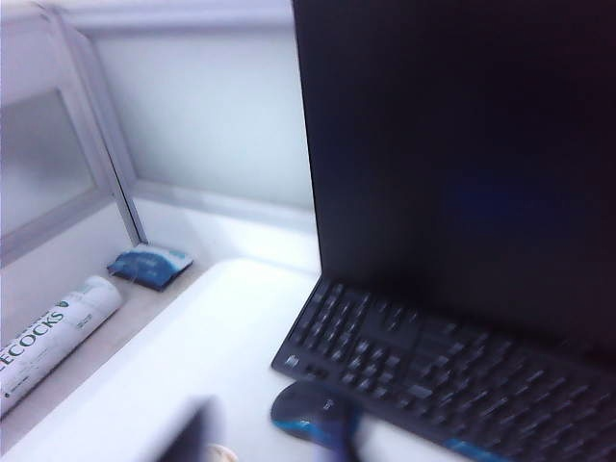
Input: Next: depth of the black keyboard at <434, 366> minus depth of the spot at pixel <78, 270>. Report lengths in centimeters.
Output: around -25.5cm
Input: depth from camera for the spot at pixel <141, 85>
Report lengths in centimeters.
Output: around 63.7cm
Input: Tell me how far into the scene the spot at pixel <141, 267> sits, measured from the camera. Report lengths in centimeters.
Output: around 75.7cm
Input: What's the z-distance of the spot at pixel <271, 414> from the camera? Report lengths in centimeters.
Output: around 46.3cm
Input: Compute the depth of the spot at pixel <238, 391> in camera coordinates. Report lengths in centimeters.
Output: around 50.8cm
